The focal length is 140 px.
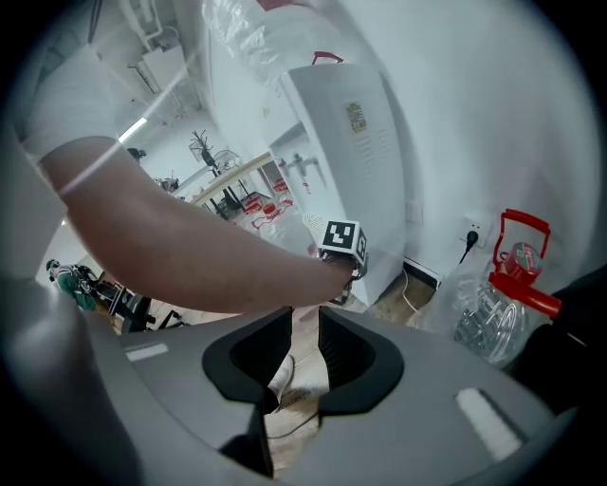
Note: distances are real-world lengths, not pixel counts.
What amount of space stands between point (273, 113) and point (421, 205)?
52.1cm

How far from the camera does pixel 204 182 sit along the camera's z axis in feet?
10.570

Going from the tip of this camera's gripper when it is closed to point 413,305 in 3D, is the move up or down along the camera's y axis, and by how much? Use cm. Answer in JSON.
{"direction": "down", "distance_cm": 23.7}

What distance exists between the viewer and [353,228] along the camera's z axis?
25.0 cm

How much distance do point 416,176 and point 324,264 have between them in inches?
16.31

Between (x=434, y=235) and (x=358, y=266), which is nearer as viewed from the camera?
(x=358, y=266)

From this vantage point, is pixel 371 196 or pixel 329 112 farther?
pixel 371 196

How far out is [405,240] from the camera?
55.1 cm

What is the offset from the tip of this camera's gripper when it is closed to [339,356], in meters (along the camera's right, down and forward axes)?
(0.030, 0.023, -0.028)

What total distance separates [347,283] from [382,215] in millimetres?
258

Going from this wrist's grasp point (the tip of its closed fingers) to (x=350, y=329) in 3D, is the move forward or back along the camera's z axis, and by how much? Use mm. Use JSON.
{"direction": "back", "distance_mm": 36}

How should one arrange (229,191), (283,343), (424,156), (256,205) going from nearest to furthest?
(283,343) → (424,156) → (256,205) → (229,191)

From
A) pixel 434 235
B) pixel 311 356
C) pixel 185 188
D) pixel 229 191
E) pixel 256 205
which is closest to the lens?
pixel 434 235

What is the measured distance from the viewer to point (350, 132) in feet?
0.832

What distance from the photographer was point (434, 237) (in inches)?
16.43

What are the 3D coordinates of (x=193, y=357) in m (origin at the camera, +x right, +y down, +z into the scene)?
(-0.046, 0.049, 0.042)

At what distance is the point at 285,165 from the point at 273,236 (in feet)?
1.123

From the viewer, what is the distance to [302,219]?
67.5cm

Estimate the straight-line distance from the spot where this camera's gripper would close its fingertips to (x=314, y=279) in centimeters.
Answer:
10.2

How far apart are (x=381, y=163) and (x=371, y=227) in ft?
0.580

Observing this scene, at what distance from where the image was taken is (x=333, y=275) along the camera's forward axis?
0.763 feet

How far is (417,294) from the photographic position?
0.543m

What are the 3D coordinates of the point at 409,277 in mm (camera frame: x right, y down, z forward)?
(529, 188, 622)

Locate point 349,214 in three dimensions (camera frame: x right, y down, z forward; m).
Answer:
(0.108, -0.060, 0.334)

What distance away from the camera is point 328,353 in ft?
0.295

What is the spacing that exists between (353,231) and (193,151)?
461.4cm

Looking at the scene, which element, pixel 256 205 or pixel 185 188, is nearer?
pixel 256 205
